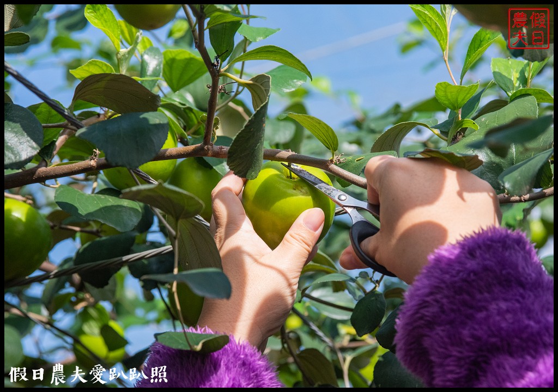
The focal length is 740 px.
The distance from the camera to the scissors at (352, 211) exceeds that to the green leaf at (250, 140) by 7.7 cm.
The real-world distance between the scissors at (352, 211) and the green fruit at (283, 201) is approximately 5.7 cm.
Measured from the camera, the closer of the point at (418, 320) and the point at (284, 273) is the point at (418, 320).
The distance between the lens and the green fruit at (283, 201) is 59.9 cm.
